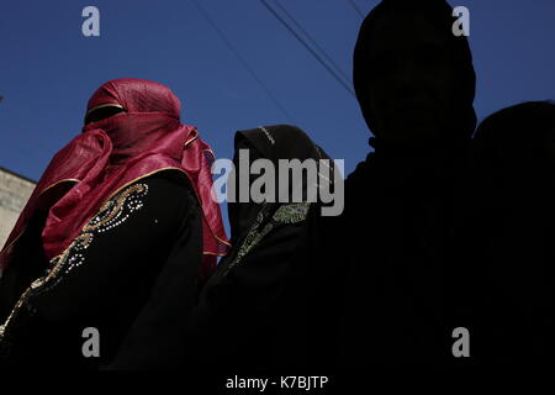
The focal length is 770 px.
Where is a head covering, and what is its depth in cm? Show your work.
Location: (273, 152)
Edges: (232, 238), (294, 126)
Apparent span = √((294 - 232)² + (238 - 126)²) = 128 px
Physical span ≈ 33.0 cm
Depth = focal length × physical span / apparent span = 770 × 33.0 / 128 = 198.5 cm
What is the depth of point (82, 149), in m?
1.99
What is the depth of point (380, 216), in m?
1.48
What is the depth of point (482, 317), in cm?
131.4
